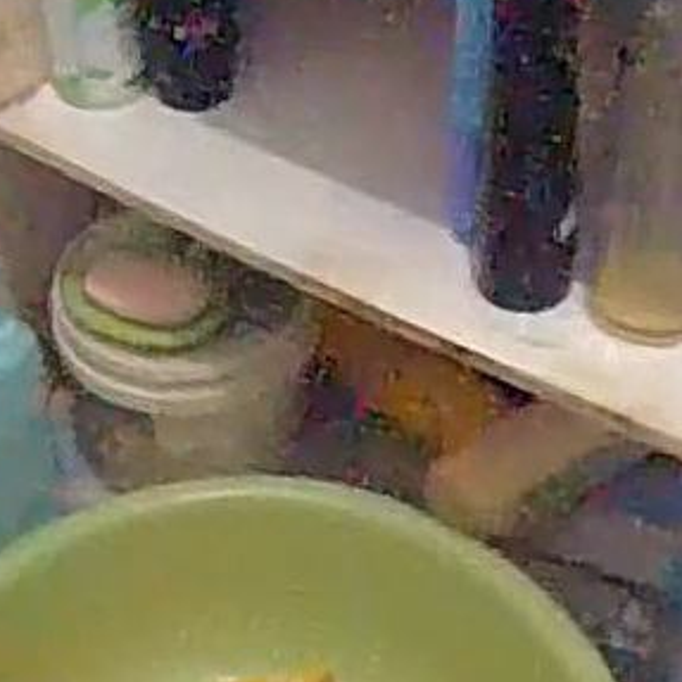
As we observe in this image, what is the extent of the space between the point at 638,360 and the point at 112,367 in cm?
38.1

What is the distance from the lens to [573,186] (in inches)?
26.39

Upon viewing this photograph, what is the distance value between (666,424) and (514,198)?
0.133 metres

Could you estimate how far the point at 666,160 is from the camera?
63.6 centimetres

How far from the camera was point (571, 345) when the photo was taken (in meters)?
0.680

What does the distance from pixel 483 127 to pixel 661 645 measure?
16.59 inches

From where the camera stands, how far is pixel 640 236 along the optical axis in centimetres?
65.9

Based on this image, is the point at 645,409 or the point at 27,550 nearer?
the point at 645,409

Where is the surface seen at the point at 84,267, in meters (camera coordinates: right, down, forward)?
(-0.170, -0.049, 0.928)

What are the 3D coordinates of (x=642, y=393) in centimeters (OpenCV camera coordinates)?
(13.7, 2.4, 64.7)

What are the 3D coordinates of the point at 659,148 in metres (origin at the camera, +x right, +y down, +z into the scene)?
(0.141, -0.085, 0.635)

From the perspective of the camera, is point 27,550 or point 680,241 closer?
point 680,241

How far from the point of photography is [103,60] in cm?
80.8

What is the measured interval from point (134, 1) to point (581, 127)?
28.2 cm

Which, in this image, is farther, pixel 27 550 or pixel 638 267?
pixel 27 550

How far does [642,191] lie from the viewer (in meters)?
0.649

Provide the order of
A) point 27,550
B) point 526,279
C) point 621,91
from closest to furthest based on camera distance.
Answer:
point 621,91 < point 526,279 < point 27,550

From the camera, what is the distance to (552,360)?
26.57 inches

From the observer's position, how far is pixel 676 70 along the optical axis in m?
0.610

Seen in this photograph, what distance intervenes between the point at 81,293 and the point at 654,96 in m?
0.434

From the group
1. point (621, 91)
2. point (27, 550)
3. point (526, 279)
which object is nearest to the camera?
point (621, 91)

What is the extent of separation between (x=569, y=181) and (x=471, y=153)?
0.169 feet

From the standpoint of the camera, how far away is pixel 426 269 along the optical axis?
2.472ft
